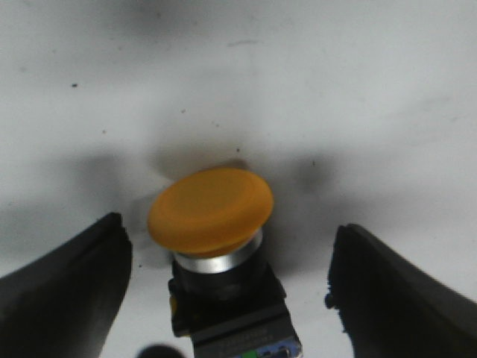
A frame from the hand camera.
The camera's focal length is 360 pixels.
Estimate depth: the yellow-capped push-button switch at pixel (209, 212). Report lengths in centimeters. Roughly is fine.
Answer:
10 centimeters
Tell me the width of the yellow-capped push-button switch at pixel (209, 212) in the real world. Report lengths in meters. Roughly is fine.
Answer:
0.04 meters
